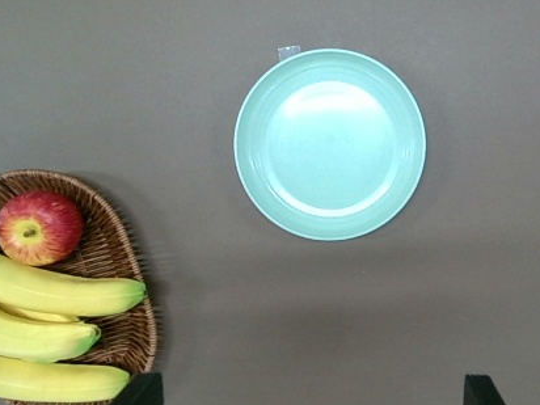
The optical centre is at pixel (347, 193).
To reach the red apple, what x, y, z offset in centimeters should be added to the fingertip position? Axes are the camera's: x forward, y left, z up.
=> (33.4, 29.5, 2.8)
